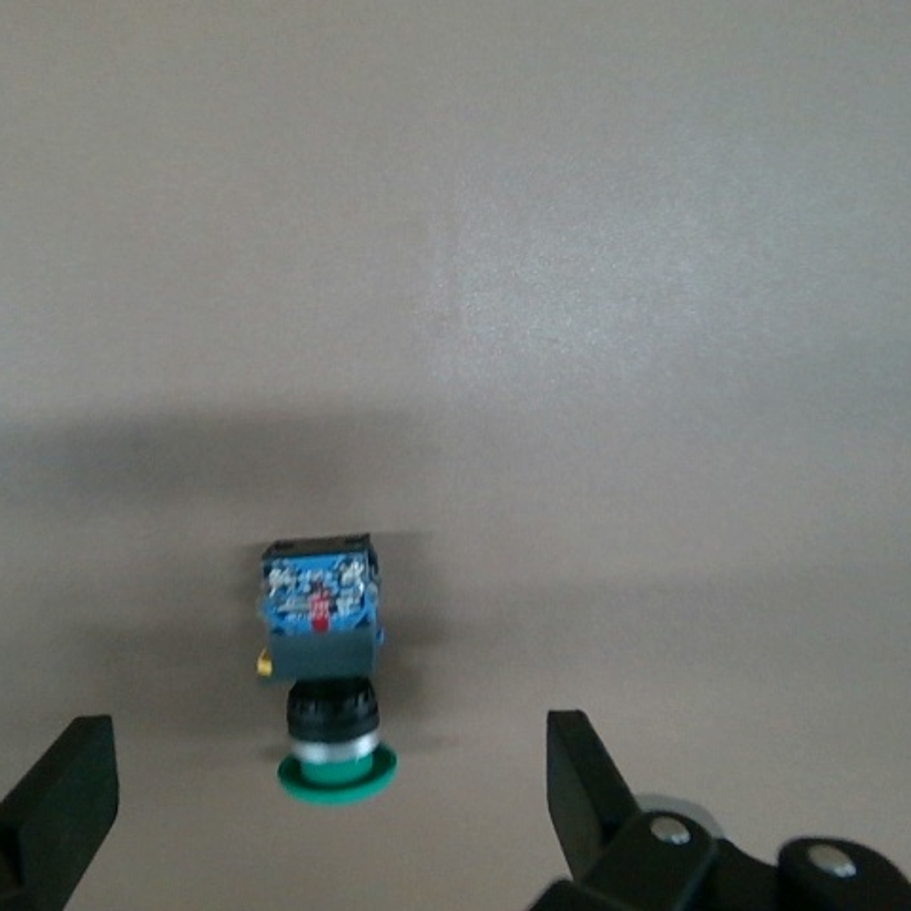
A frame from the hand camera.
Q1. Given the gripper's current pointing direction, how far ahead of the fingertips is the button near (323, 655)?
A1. I'd say 5.2 centimeters.

